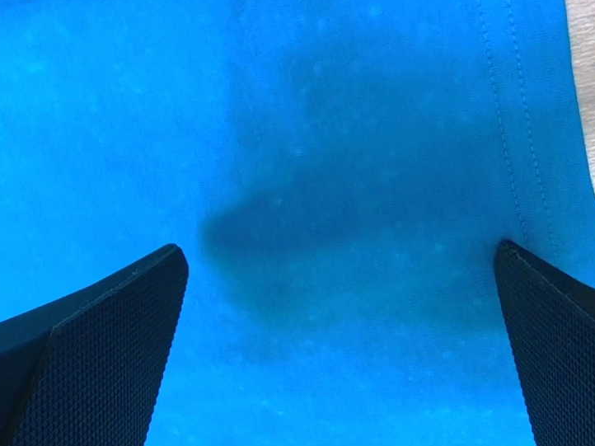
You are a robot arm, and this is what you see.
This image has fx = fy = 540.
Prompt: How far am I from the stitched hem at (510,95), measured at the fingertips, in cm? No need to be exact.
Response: 6 centimetres

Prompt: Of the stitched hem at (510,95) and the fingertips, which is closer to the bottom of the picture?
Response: the fingertips

